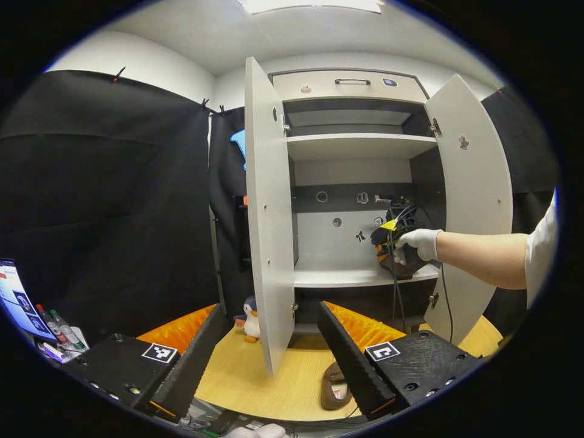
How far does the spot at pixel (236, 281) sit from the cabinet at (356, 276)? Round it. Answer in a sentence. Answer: The Euclidean distance from the cabinet at (356, 276) to the spot at pixel (236, 281) measures 33 in.
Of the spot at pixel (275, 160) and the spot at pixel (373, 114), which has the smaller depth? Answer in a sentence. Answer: Measured from the camera, the closer of the spot at pixel (275, 160) and the spot at pixel (373, 114) is the spot at pixel (275, 160).
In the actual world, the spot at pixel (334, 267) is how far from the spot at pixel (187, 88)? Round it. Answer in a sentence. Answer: A straight line from the spot at pixel (334, 267) to the spot at pixel (187, 88) would be 68 in long.
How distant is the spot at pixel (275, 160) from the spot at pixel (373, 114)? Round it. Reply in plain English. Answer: Straight-line distance, the spot at pixel (373, 114) to the spot at pixel (275, 160): 19 in.
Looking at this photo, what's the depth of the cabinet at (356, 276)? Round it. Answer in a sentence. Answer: The distance from the camera to the cabinet at (356, 276) is 20 in.
